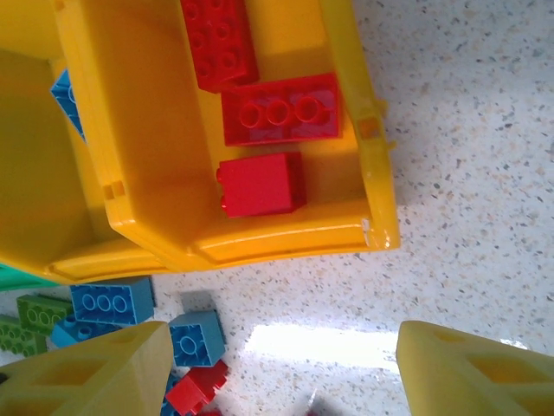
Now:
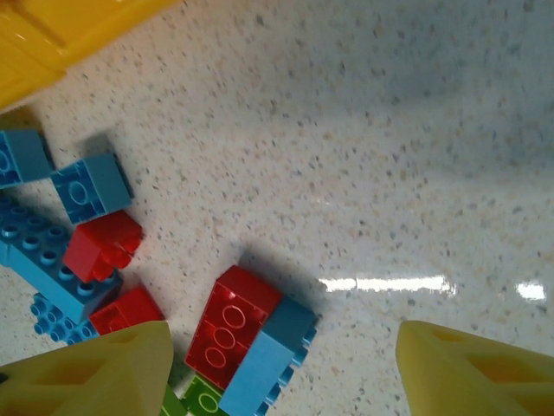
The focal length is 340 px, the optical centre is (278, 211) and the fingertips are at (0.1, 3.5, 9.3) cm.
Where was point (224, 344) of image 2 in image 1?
out of view
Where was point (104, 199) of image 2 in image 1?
[211, 355]
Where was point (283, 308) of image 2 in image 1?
out of view
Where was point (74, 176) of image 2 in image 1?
[185, 331]
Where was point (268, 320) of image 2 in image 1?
out of view
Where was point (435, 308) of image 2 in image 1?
out of view
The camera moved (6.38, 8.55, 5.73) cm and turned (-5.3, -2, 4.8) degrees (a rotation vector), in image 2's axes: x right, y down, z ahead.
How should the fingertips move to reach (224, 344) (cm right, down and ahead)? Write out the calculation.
In image 1: out of view, so can't triangulate
Depth ≈ 18.0 cm
Right of the camera = (x - centre x) * depth / focal length = (224 - 278) * 18.0 / 340 = -2.9 cm
Down from the camera = (y - centre y) * depth / focal length = (344 - 211) * 18.0 / 340 = 7.0 cm
From the fingertips = (right, down, depth) - fingertips = (-2.9, 7.0, 18.0) - (0.1, 3.5, 9.3) = (-3.0, 3.5, 8.7) cm
If I closed now, would that point be between the fingertips? no
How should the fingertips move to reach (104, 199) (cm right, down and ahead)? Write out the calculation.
In image 1: (211, 355)
Lens distortion: small
Without the rotation = (211, 355) rotated by (5.3, 2, -4.8) degrees = (236, 323)
Shift in x = 236 - 104 = 132 px
Pixels from centre = 236 - 278 = -42 px
Depth = (focal length * move right - pixels from centre * move ahead) / shift = (340 * 6.38 - (-42) * 5.73) / 132 = (2169.2 - (-240.66)) / 132 = 2409.86 / 132 = 18.3 cm
Right of the camera = (x - centre x) * depth / focal length = (104 - 278) * 18.3 / 340 = -9.4 cm
Down from the camera = (y - centre y) * depth / focal length = (199 - 211) * 18.3 / 340 = -0.6 cm
From the fingertips = (right, down, depth) - fingertips = (-9.4, -0.6, 18.3) - (0.1, 3.5, 9.3) = (-9.5, -4.1, 9.0) cm
If I closed now, would that point be between the fingertips? no
